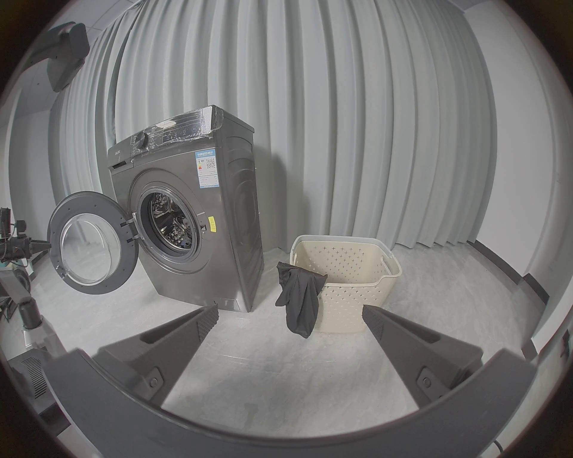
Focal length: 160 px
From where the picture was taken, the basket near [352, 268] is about 710 millimetres away.
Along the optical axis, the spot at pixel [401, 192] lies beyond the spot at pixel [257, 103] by 169 millimetres.
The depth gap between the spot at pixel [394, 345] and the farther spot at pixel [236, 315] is 633 millimetres.
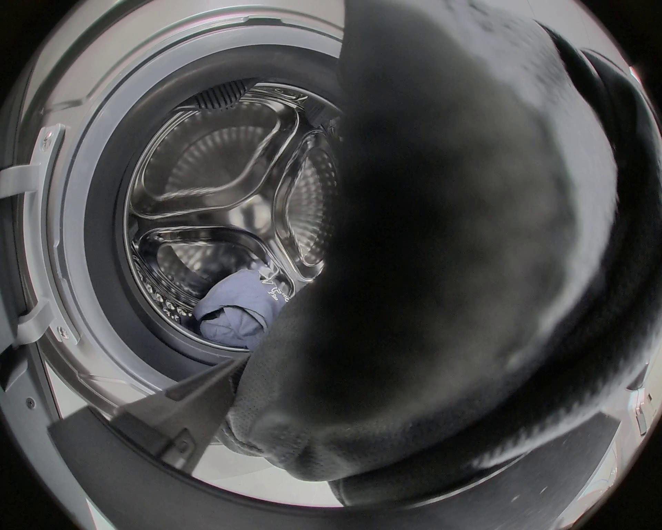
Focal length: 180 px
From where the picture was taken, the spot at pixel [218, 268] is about 380 millimetres away.
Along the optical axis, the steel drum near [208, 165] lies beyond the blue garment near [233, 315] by 55 millimetres.
